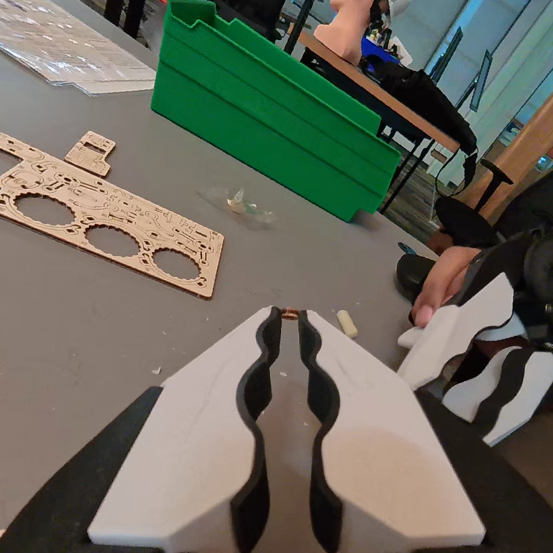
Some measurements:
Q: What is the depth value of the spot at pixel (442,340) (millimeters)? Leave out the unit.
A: 212
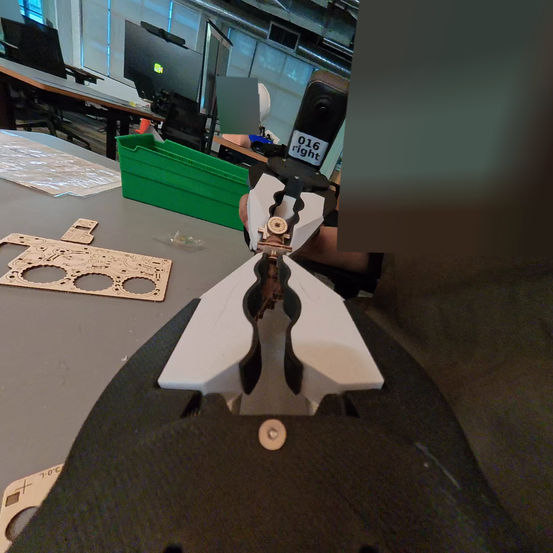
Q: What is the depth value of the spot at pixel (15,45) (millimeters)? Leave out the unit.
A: 2292
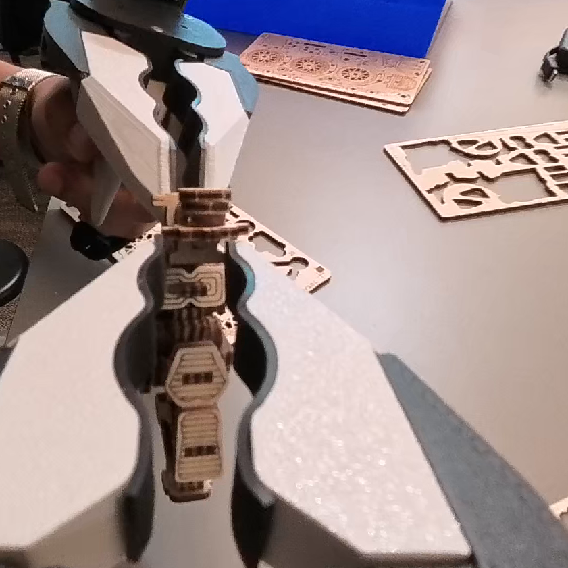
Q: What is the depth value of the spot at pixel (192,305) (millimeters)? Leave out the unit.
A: 136
